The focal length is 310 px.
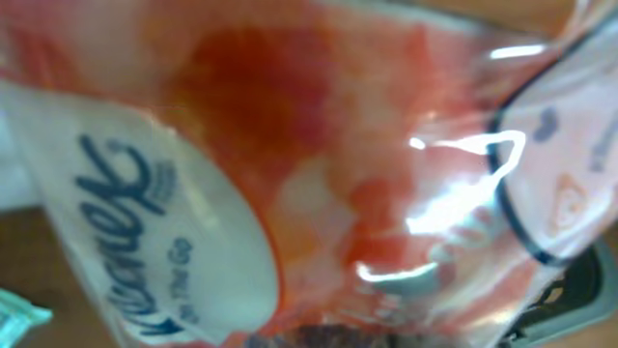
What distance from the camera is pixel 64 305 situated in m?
0.46

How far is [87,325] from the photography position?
0.45 m

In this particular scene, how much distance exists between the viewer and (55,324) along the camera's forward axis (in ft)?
1.47

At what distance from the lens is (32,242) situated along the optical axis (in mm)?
500

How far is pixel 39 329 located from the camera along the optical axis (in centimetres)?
44.2

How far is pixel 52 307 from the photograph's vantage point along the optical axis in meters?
0.46

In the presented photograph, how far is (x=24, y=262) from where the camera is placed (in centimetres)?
48.3

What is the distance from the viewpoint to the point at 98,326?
17.86 inches

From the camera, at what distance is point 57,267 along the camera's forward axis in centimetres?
48.7
